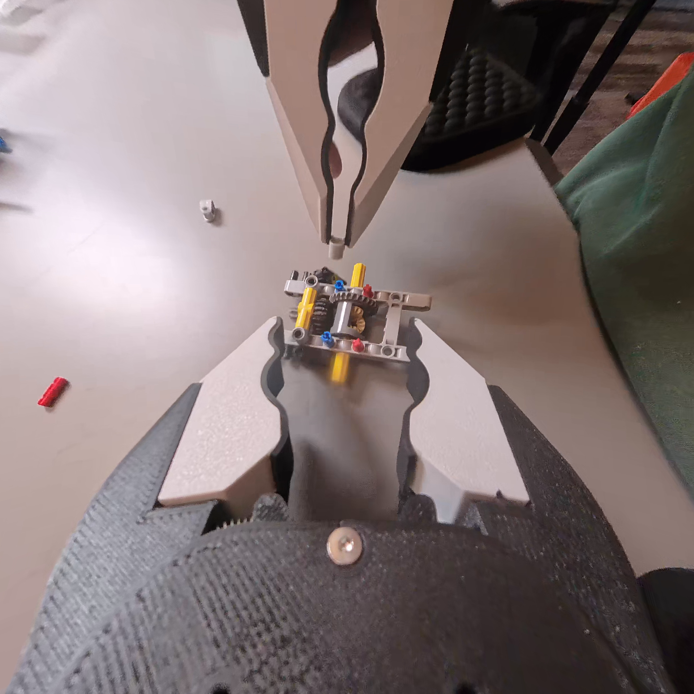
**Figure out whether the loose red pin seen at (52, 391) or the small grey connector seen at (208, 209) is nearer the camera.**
The loose red pin.

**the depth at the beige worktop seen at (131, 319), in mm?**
Its depth is about 174 mm.

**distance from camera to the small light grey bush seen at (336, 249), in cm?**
Roughly 15.0 cm from the viewpoint.

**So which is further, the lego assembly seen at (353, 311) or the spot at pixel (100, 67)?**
The spot at pixel (100, 67) is the more distant one.

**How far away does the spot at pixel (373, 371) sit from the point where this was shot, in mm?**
The camera is 170 mm from the spot at pixel (373, 371).

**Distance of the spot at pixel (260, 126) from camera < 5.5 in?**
Nope

